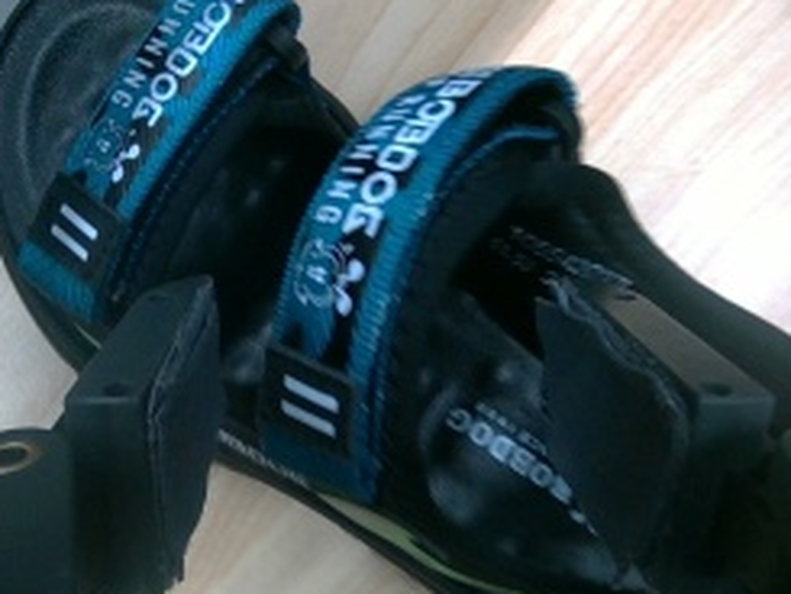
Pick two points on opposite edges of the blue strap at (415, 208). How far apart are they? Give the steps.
Physical span ≈ 7.1 cm
Endpoints: (284, 462), (486, 72)
Span in pixels = √((486 - 284)² + (462 - 72)²) = 439 px
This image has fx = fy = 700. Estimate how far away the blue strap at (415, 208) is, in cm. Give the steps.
Distance = focal length × physical span / span in pixels = 700 × 7.1 / 439 = 11.3 cm
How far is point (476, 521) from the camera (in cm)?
12.0
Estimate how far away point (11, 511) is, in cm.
6.6
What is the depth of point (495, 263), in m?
0.130
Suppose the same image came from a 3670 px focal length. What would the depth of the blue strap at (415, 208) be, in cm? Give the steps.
Distance = focal length × physical span / span in pixels = 3670 × 7.1 / 439 = 59.4 cm
